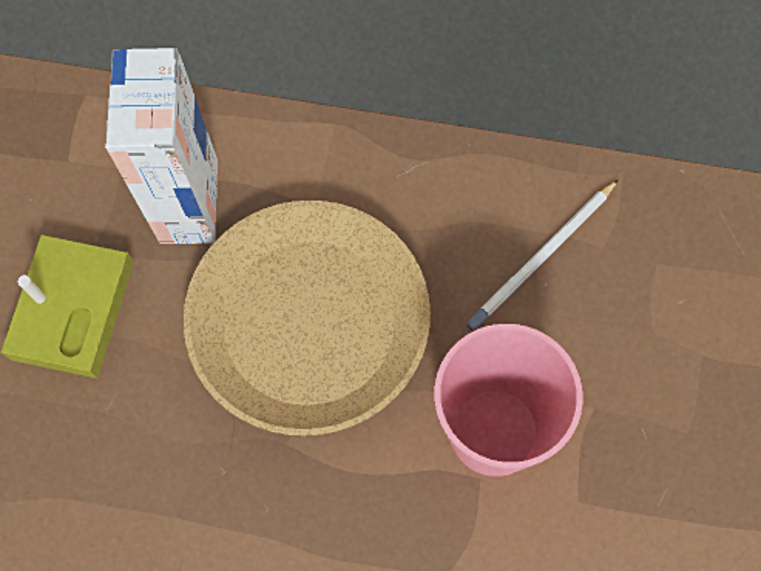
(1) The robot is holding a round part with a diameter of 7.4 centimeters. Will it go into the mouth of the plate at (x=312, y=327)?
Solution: yes
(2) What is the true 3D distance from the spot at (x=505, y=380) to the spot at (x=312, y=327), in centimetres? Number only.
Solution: 12.1
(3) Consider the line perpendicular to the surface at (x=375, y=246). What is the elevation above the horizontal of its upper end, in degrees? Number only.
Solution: 50
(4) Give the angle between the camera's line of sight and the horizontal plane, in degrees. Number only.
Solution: 71
